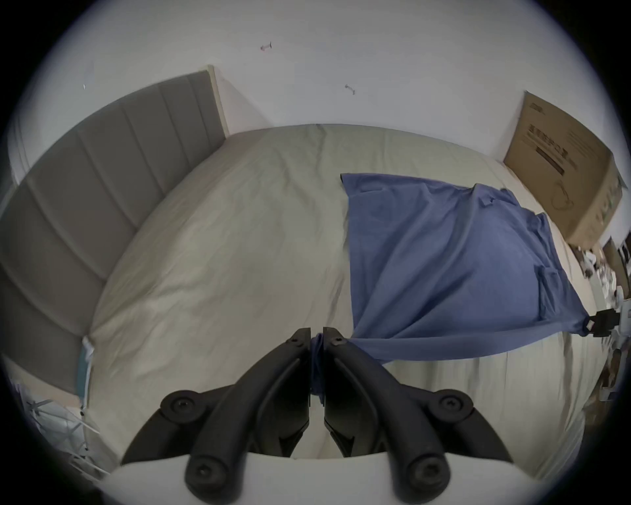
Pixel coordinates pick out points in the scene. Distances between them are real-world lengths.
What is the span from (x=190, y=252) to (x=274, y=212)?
6.77 inches

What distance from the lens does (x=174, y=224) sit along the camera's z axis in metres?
0.340

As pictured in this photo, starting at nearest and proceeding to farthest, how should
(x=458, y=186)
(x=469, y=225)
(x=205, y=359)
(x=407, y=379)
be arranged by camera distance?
(x=407, y=379)
(x=205, y=359)
(x=469, y=225)
(x=458, y=186)

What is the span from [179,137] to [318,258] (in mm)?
633

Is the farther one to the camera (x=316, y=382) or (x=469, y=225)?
(x=469, y=225)

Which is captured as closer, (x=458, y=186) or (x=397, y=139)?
(x=458, y=186)

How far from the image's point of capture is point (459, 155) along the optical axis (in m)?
0.534

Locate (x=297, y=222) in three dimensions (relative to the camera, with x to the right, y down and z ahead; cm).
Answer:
(-3.0, -5.3, 31.2)

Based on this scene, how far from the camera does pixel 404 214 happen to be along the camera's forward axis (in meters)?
0.303

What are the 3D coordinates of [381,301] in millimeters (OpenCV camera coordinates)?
(79, 59, 214)

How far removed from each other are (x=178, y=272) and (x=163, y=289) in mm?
41

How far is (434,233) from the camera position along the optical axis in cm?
27.2

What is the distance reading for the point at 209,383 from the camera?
0.541 feet

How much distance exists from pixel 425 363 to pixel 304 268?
20.0 centimetres

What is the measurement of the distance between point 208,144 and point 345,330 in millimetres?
809

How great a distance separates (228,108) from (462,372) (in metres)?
1.130

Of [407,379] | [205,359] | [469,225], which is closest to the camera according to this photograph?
[407,379]

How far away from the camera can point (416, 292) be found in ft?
0.712

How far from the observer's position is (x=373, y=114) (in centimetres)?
64.0

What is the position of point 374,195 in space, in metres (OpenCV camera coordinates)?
(0.112, -0.111, 0.339)

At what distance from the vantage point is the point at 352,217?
309mm

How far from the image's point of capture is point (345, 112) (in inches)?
25.62

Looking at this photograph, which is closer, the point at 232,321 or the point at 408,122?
the point at 232,321
